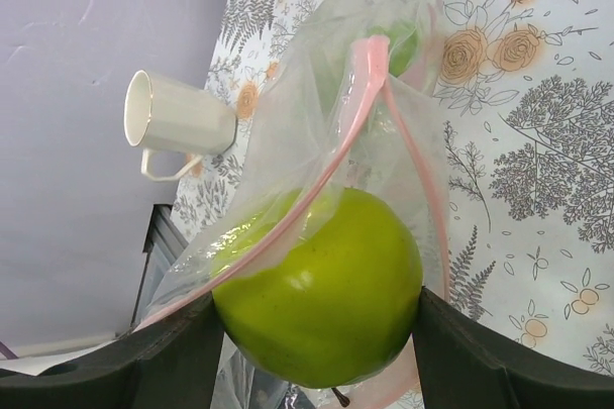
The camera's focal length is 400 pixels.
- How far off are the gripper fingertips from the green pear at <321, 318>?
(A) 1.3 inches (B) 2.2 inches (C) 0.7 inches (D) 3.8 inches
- A
